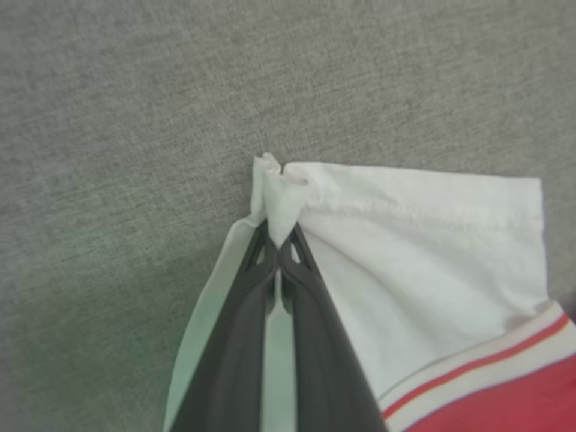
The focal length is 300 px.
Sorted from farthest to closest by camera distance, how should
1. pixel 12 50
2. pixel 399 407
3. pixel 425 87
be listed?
pixel 399 407 > pixel 425 87 > pixel 12 50

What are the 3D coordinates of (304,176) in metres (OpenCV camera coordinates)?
(0.005, -0.013, 0.092)

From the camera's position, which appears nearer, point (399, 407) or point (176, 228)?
point (176, 228)

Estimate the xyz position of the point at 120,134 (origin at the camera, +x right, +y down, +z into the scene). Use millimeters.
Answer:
(-47, -23, 78)

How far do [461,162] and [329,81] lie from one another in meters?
0.053

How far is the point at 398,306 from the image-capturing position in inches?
4.29

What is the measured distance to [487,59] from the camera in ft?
0.321

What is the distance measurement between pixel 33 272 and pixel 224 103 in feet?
0.244

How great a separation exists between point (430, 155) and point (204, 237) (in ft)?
0.257

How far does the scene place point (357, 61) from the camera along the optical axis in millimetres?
89

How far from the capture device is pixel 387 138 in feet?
0.311

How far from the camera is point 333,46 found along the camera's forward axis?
87 mm

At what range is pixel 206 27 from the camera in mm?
78

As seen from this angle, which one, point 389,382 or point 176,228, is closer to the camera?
point 176,228

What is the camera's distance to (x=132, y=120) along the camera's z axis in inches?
3.07

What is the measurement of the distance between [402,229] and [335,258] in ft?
0.082

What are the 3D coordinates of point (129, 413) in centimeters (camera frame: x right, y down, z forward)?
(-5.2, 6.5, 9.2)

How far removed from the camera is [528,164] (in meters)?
0.108

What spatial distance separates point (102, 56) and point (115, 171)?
0.032 meters

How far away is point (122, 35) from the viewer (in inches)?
2.92

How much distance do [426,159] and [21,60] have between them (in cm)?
12.4

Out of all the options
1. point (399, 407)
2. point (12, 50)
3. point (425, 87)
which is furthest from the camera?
point (399, 407)

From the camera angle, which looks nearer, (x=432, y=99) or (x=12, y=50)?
(x=12, y=50)
